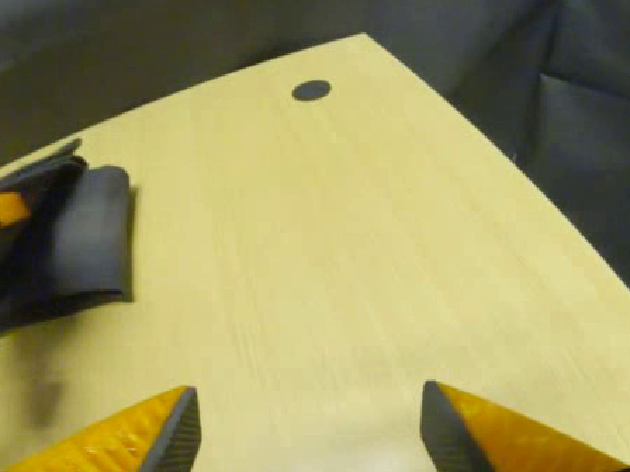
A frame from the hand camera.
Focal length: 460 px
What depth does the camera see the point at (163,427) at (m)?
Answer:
The camera is 0.120 meters from the point at (163,427).
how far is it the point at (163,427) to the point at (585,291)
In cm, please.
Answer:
approx 32.0 centimeters
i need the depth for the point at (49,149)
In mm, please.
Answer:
I'd estimate 668 millimeters.
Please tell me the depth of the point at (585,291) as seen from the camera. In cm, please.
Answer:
The depth is 30.9 centimeters.
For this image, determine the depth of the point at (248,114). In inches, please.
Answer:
The point at (248,114) sits about 23.3 inches away.
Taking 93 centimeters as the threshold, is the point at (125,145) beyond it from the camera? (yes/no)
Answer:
no
